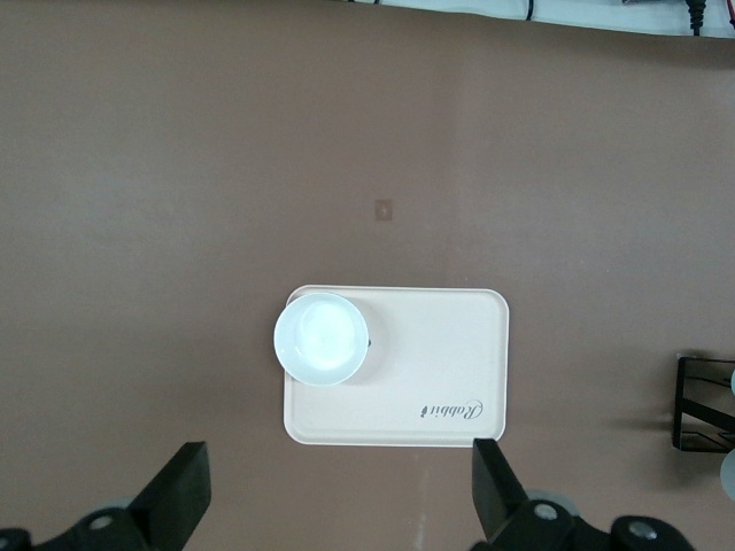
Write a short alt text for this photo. Overhead view of a white bowl on a pale tray, with dark robot gripper parts at the bottom edge.
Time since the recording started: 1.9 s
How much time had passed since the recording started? 1.9 s had passed since the recording started.
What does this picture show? A round white bowl sits on the left part of a pale rectangular tray on a brown surface, with black gripper parts along the bottom and part of a black frame at the right.
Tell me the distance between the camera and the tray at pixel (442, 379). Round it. Around 24 inches.
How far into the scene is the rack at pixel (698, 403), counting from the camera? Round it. Around 23 inches.
